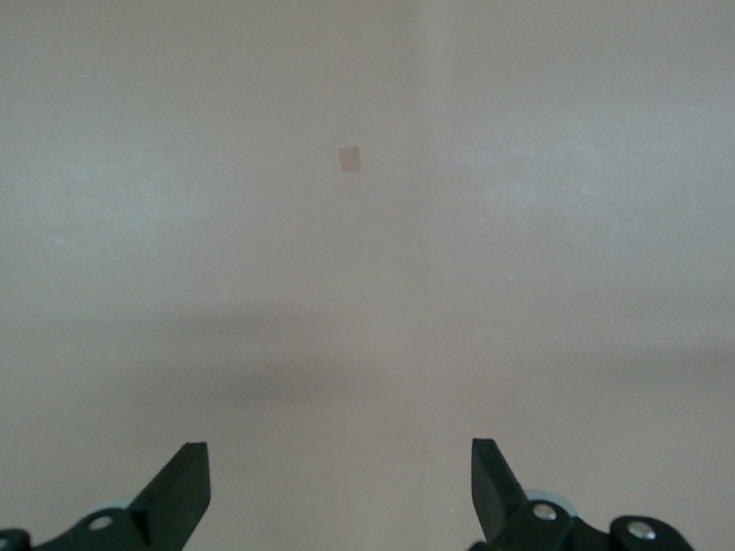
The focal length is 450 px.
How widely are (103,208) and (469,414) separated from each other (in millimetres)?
533

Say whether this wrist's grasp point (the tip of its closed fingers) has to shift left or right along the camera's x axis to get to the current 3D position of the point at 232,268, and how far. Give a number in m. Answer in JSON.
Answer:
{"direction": "left", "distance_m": 0.164}

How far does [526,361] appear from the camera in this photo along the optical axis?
1.822 feet

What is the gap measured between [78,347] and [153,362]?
0.335 ft

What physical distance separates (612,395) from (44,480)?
76.0 centimetres

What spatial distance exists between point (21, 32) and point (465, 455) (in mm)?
763

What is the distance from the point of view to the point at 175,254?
56.3 centimetres

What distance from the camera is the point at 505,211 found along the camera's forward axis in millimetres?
538

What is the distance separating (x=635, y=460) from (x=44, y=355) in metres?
0.781

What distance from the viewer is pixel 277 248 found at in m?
0.557

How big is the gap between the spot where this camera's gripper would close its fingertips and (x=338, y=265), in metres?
0.400

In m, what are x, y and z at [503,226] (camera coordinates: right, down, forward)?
(0.161, -0.065, 0.540)

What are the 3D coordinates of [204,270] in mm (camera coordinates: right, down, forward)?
(-211, -13, 563)

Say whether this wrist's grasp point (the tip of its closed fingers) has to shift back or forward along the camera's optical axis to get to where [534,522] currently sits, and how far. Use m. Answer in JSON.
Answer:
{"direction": "back", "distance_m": 0.064}

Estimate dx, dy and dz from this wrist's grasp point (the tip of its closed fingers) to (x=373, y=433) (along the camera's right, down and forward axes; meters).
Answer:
(0.014, 0.135, 0.410)

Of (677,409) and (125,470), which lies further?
(125,470)

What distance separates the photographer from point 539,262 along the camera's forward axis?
0.543m

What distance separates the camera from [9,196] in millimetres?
564

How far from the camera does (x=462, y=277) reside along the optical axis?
54.9 centimetres

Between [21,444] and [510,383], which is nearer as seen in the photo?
[510,383]

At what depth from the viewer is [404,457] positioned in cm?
57.6

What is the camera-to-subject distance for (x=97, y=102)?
1.797ft

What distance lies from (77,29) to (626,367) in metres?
0.794

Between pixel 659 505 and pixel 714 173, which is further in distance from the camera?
pixel 659 505

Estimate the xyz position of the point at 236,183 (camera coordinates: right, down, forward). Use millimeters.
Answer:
(-167, -121, 550)
